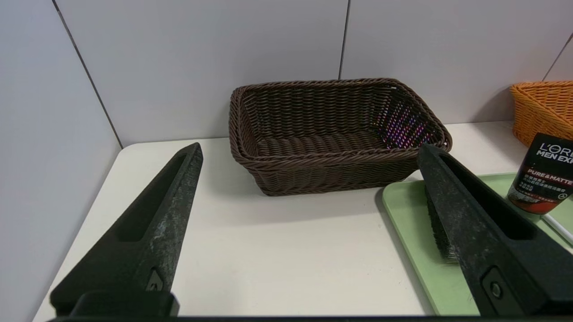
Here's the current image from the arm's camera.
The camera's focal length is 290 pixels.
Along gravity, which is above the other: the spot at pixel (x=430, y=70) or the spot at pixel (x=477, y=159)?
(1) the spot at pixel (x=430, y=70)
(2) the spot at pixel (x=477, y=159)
1

